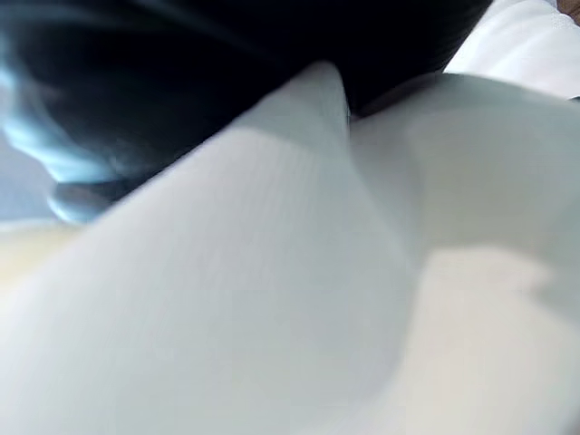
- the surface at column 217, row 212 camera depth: 1.8 in.
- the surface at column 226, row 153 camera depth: 1.9 in.
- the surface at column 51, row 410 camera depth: 1.4 in.
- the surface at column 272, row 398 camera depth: 1.5 in.
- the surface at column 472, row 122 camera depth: 2.5 in.
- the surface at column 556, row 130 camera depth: 2.5 in.
